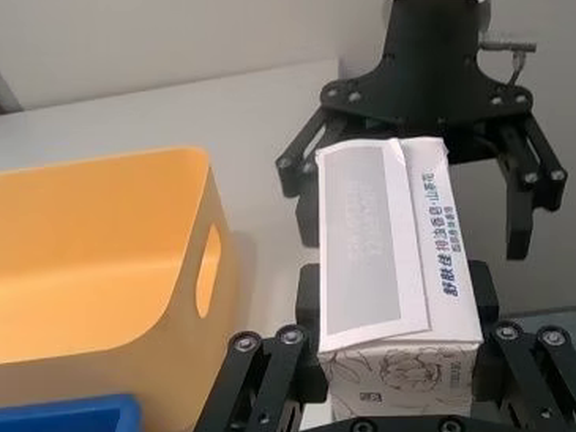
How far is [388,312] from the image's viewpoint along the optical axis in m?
0.144

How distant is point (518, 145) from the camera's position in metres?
0.229

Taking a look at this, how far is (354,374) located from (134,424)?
0.816ft

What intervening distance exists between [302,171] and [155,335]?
153 millimetres

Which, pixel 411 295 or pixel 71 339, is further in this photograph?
pixel 71 339

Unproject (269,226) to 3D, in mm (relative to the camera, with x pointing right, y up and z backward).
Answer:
(-15, -9, -564)

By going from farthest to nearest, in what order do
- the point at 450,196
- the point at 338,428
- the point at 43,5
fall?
the point at 43,5
the point at 450,196
the point at 338,428

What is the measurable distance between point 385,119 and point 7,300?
0.400 m

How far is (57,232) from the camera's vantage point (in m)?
0.507

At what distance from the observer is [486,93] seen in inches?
9.62

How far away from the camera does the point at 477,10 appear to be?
28.3 centimetres

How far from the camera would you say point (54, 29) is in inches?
30.50

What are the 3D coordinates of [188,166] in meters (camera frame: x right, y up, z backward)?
(-0.070, 0.036, -0.461)

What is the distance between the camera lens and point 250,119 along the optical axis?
2.340ft

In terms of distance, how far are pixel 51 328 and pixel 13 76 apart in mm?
445

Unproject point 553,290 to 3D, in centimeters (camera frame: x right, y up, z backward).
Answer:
(46.1, -13.1, -103.0)

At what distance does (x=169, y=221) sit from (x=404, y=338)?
0.374 metres

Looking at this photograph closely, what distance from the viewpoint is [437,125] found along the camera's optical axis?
24.1 cm

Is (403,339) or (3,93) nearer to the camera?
(403,339)

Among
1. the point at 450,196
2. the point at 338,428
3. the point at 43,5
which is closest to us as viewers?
the point at 338,428

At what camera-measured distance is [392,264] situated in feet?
0.496

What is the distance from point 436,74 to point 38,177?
1.071ft

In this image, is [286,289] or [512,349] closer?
[512,349]
